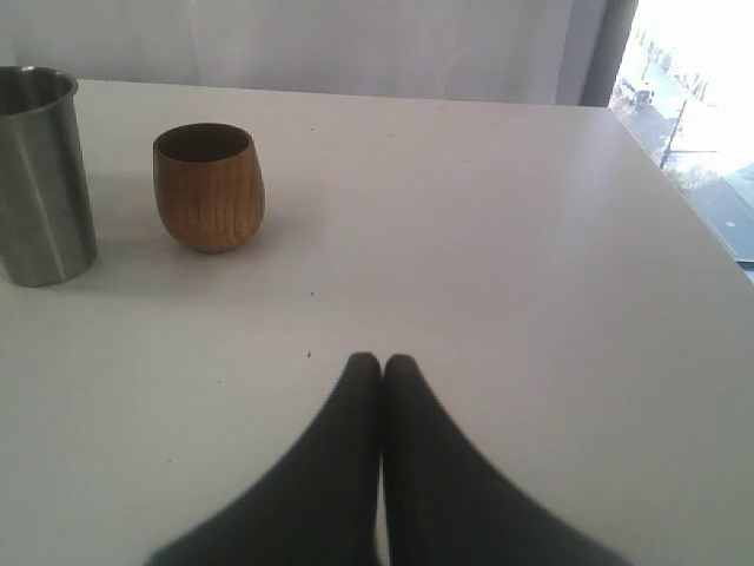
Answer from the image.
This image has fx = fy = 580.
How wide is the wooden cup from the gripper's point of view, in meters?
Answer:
Just about 0.078 metres.
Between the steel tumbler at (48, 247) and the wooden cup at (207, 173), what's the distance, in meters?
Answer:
The distance is about 0.115 metres.
